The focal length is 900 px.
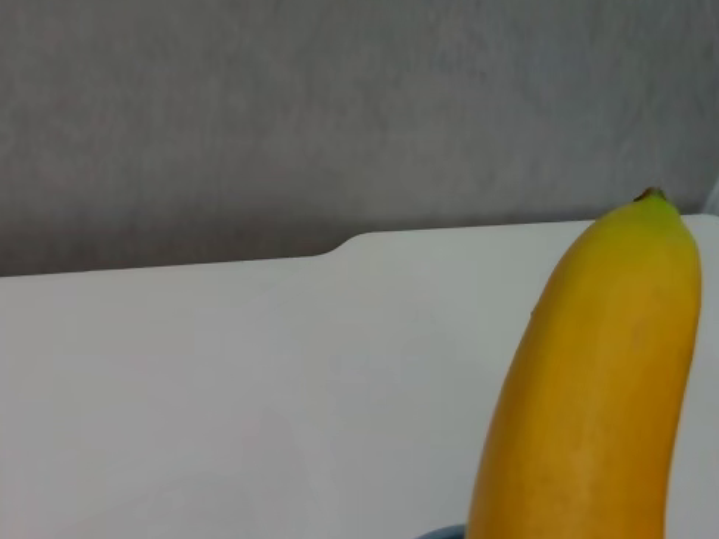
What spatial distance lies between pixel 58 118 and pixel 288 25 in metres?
0.14

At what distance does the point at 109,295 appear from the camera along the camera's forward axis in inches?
20.39

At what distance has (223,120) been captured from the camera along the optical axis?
53.7 cm

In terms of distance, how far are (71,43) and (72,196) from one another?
0.10m

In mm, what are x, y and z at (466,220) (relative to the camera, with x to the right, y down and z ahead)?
(80, -37, 677)

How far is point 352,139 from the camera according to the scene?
0.59 m

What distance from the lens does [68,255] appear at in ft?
1.82

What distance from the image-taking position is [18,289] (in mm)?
500

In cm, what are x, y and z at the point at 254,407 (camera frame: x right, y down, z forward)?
(-5.7, 7.4, 48.2)

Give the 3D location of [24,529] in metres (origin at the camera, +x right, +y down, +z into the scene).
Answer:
(-0.147, 0.114, 0.395)

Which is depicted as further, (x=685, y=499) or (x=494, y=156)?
(x=494, y=156)

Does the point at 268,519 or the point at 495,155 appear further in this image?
the point at 495,155

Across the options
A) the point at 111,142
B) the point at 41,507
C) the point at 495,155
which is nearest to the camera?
the point at 41,507

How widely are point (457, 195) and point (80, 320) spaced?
287mm

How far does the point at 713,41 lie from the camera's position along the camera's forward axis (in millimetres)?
660

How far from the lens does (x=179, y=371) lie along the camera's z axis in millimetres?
488

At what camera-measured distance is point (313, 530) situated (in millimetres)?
420

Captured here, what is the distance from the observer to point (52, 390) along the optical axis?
1.494 ft

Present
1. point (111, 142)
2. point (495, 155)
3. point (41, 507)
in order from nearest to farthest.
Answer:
point (41, 507) < point (111, 142) < point (495, 155)

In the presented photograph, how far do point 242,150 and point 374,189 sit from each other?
0.355ft

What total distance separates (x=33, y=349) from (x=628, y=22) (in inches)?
17.12

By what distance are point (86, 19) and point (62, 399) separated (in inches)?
7.73
